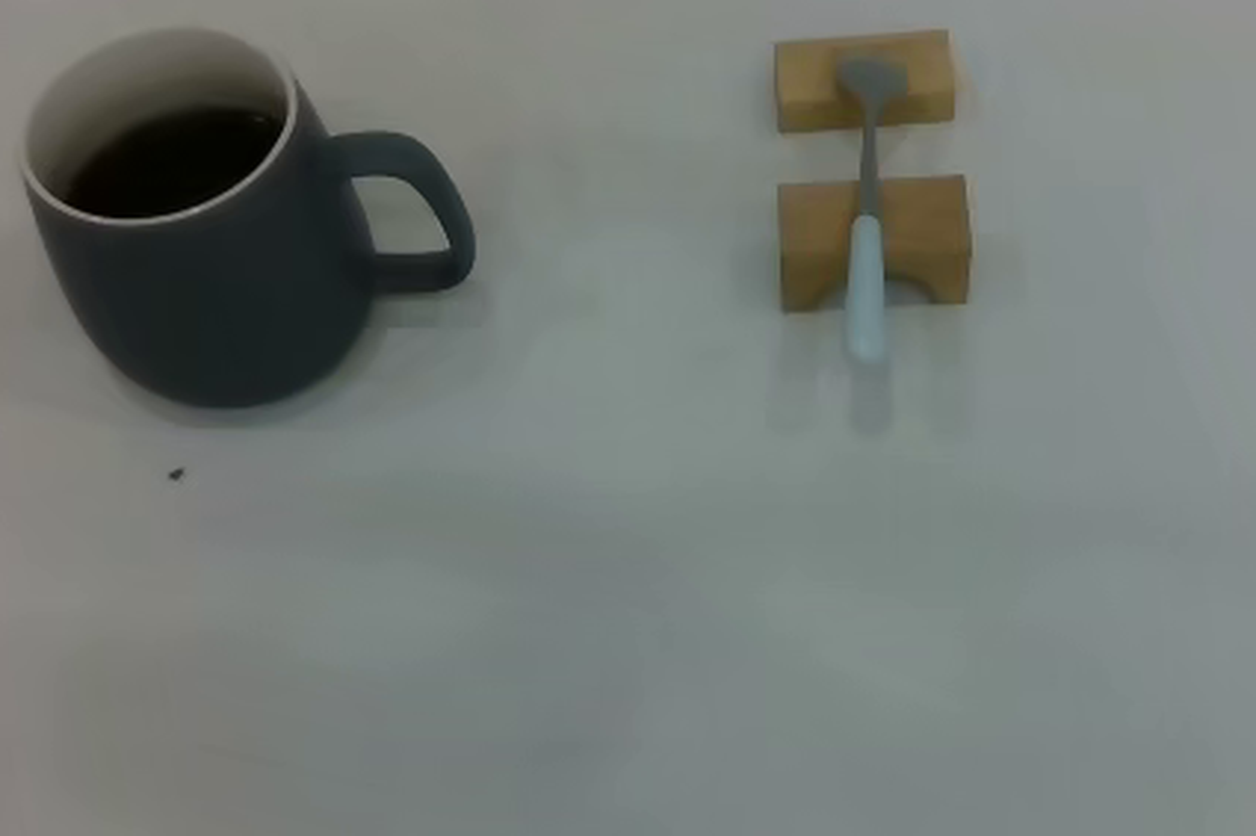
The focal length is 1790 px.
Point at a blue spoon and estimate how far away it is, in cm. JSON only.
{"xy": [861, 211], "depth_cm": 56.9}
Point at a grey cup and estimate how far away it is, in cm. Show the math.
Position in the image: (202, 223)
Edges: (73, 310), (326, 131)
Size in pixels = sqrt((326 - 73)**2 + (310 - 131)**2) = 310 px
True size ~ 9.5 cm
Depth = focal length * true size / size in pixels = 1790 * 9.5 / 310 = 54.9 cm
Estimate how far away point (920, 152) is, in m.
0.620
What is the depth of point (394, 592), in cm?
53.9
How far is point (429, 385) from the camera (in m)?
0.576
